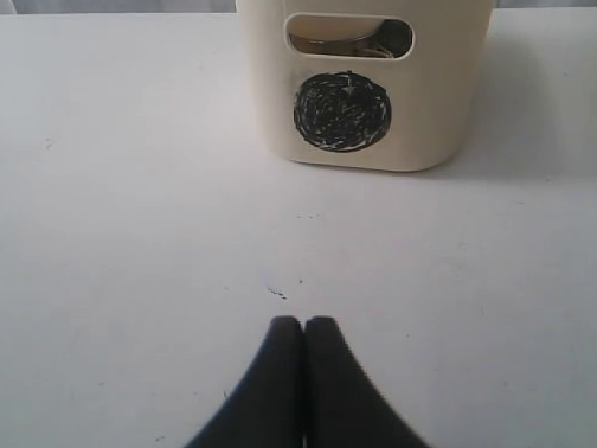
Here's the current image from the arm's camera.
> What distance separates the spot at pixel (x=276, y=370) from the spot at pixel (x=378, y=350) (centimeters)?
21.9 centimeters
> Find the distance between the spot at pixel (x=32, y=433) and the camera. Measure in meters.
0.277 meters
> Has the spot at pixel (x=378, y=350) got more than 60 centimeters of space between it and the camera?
no
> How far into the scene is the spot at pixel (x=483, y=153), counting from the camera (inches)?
17.3 inches
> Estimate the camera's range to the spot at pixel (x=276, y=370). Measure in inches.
3.7 inches
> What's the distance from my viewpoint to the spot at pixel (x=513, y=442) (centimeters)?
26.4 centimeters
